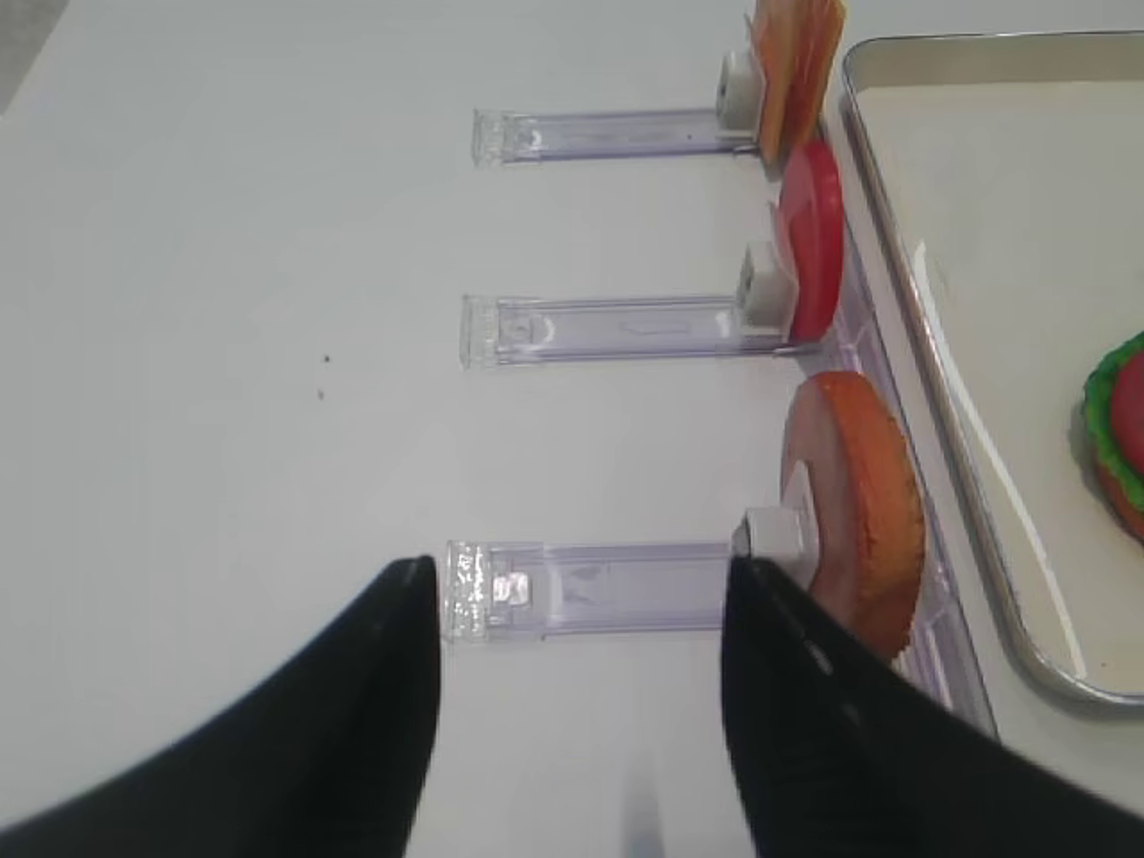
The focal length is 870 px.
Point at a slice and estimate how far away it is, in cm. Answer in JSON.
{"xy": [844, 433], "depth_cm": 25.3}
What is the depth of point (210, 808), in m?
0.063
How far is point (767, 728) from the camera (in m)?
0.097
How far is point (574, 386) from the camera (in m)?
0.386
